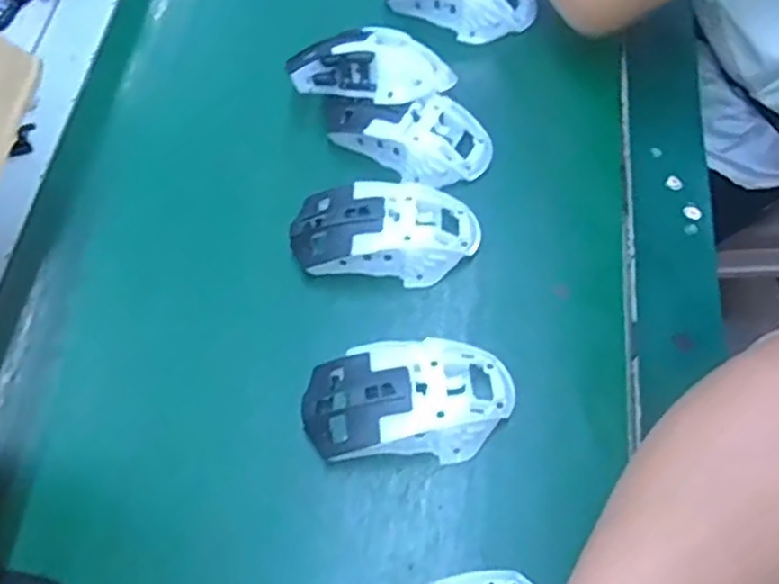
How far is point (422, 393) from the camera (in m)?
0.387
